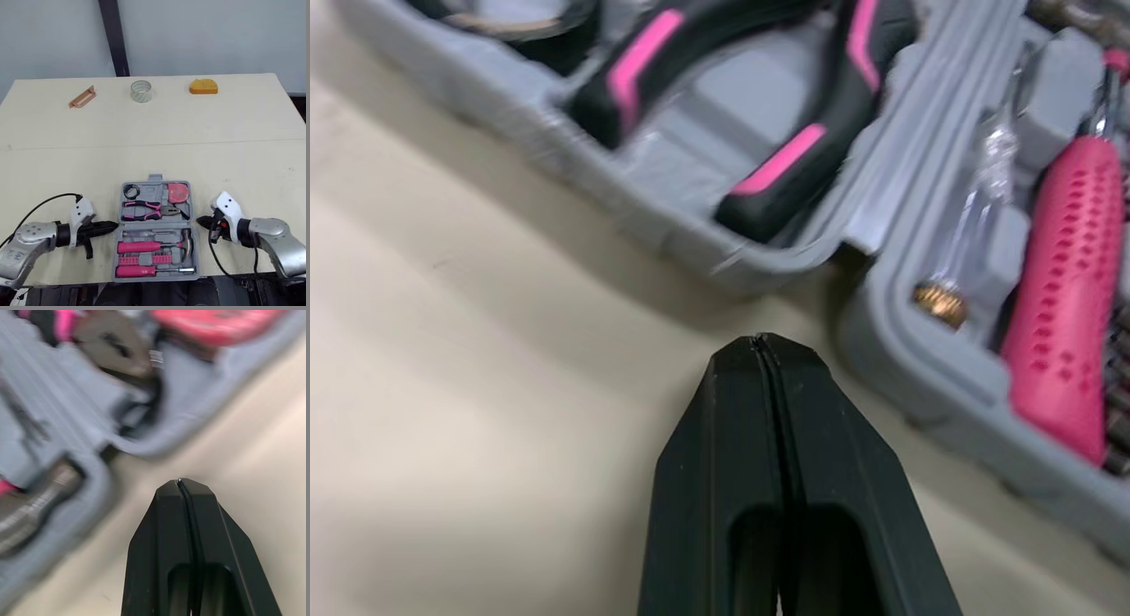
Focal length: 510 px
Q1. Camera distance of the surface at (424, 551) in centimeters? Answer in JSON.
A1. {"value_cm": 8}

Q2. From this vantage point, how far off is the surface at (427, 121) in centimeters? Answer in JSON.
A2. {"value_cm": 10}

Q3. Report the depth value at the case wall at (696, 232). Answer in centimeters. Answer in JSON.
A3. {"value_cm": 9}

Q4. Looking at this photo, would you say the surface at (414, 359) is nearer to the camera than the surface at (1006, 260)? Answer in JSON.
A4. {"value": true}

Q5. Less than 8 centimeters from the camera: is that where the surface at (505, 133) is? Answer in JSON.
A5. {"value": false}

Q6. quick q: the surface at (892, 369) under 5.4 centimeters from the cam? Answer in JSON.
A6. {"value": false}

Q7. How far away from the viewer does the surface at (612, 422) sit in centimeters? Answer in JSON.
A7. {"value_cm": 9}

